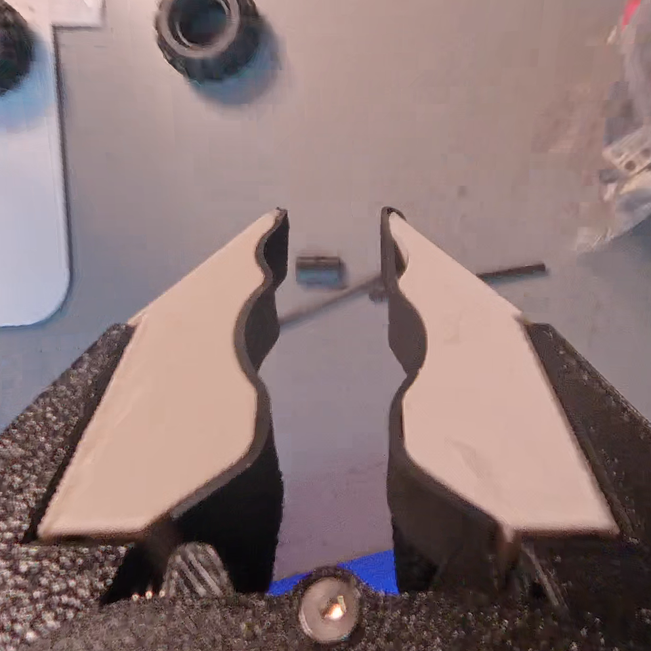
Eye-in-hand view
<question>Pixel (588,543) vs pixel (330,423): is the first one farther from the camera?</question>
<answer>No.</answer>
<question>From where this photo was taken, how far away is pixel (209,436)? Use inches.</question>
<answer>3</answer>
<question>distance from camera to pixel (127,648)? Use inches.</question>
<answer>2</answer>
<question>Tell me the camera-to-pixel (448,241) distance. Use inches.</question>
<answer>11</answer>
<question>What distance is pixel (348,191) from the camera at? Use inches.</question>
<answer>11</answer>
